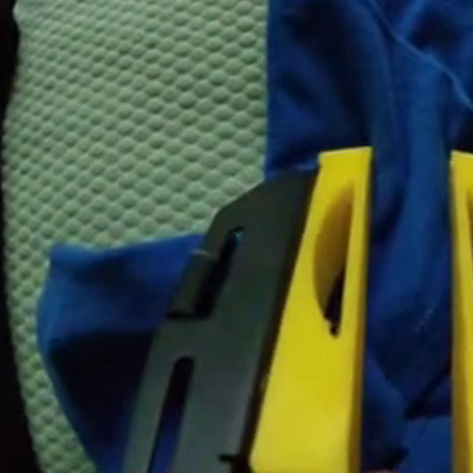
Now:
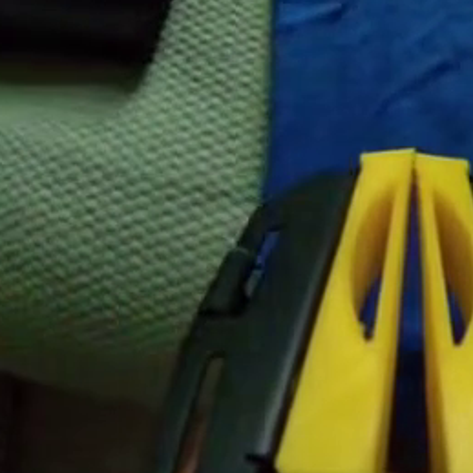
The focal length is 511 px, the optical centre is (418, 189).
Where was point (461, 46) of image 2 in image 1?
out of view
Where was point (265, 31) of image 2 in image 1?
out of view
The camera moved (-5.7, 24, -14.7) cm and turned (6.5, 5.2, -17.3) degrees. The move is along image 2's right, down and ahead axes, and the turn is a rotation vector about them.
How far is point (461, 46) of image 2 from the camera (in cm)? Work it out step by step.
Same point in image 1: out of view, so can't triangulate
Depth by eye ≈ 26.8 cm
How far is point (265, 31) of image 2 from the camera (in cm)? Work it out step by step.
Same point in image 1: out of view, so can't triangulate
Depth by eye ≈ 26.4 cm
